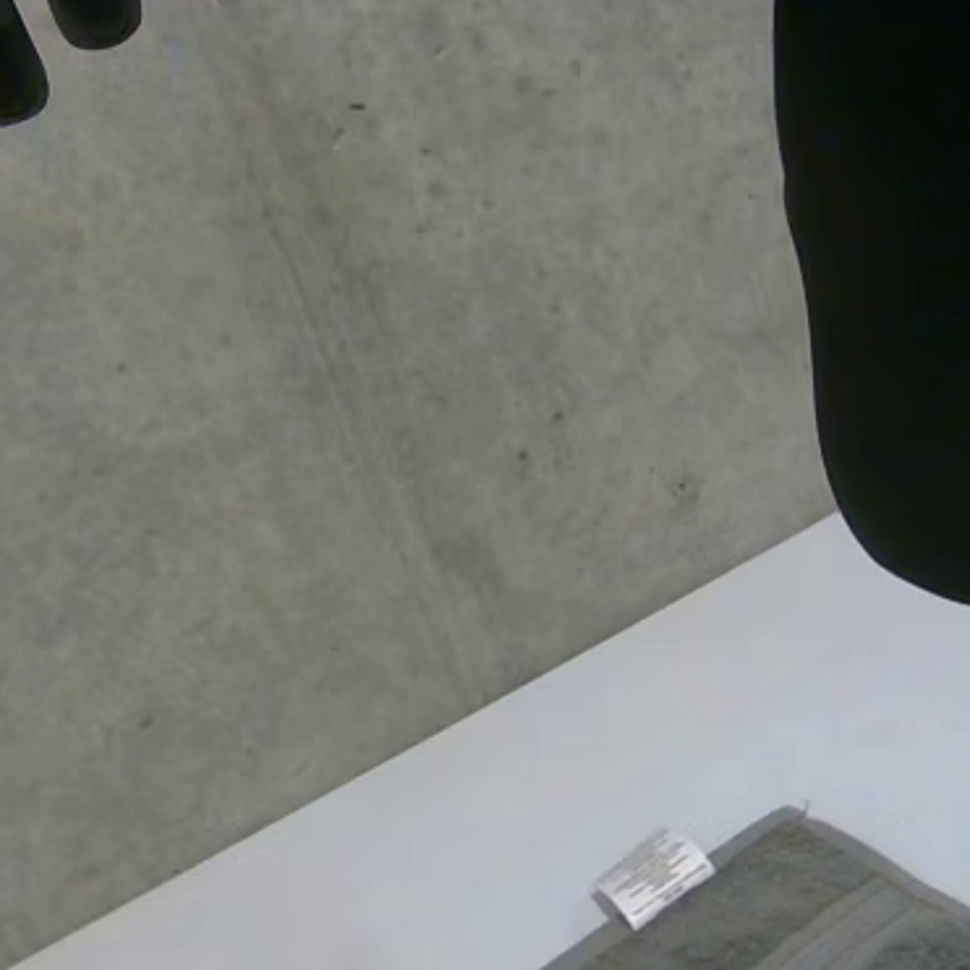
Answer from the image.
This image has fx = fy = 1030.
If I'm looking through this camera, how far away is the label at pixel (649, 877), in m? 0.452 meters
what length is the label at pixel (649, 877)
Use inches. 1.9 inches
